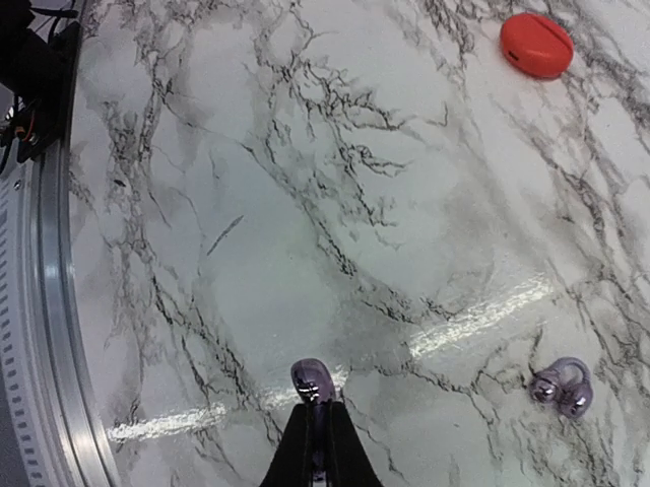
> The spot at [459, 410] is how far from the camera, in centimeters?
It's 13.8 cm away.
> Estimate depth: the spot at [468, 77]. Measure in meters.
The camera is 0.180 m from the spot at [468, 77].
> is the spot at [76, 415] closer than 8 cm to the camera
no
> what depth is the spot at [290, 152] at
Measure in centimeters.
About 18.9 cm.
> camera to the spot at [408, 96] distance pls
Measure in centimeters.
Its depth is about 18.4 cm.
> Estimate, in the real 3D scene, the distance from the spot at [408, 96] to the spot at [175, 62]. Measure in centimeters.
They're about 18.0 cm apart.
